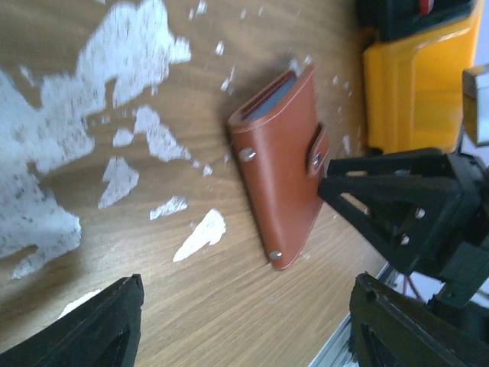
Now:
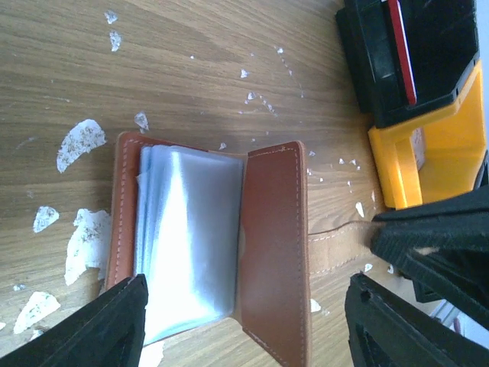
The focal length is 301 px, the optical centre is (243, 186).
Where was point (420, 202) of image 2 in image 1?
[410, 138]
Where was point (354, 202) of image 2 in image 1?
[341, 135]
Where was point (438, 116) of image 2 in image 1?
[451, 32]
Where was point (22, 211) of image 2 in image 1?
out of view
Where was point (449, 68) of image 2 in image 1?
out of view
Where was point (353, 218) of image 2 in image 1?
[339, 153]
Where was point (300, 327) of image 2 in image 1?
moved
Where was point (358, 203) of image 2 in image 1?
[346, 137]
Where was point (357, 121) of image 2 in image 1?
[354, 36]
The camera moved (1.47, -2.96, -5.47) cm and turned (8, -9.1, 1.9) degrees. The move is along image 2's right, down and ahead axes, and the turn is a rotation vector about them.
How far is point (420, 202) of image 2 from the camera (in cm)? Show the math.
Match in image 1: (410, 138)
Lens distortion: small
Without the rotation = (410, 138) rotated by (-8, 9.1, -1.9) degrees = (475, 171)
Disparity in x = 475 - 420 = 55 px
Pixels from centre = 475 - 243 = 232 px
Depth = (focal length * move right - pixels from centre * move ahead) / disparity = (301 * 1.47 - 232 * (-5.47)) / 55 = (442.47 - (-1269.04)) / 55 = 1711.51 / 55 = 31.1 cm
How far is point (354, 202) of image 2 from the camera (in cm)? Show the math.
Match in image 1: (341, 135)
Lens distortion: small
Without the rotation = (341, 135) rotated by (-8, 9.1, -1.9) degrees = (394, 171)
Disparity in x = 394 - 354 = 40 px
Pixels from centre = 394 - 243 = 151 px
Depth = (focal length * move right - pixels from centre * move ahead) / disparity = (301 * 1.47 - 151 * (-5.47)) / 40 = (442.47 - (-825.97)) / 40 = 1268.44 / 40 = 31.7 cm
